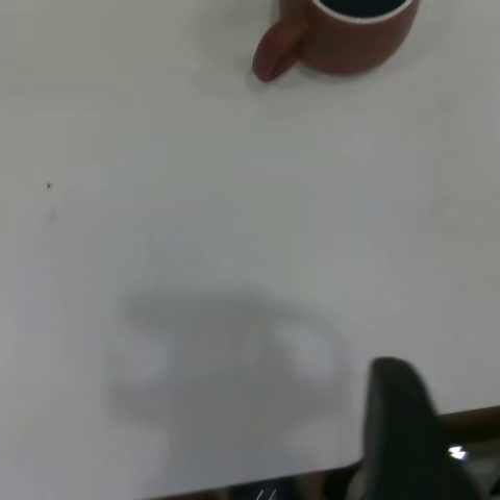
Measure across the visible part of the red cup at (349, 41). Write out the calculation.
True size ~ 9.8 cm
Edges: (260, 41), (403, 41)
Size in pixels = 403 - 260 = 143 px
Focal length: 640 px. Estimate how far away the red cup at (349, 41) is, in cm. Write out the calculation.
Distance from the camera = focal length * true size / size in pixels = 640 * 9.8 / 143 = 43.9 cm
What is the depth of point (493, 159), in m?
0.460
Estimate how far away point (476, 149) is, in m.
0.462
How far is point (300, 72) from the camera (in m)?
0.471
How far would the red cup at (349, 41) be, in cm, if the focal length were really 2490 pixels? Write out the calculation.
Distance from the camera = focal length * true size / size in pixels = 2490 * 9.8 / 143 = 170.6 cm
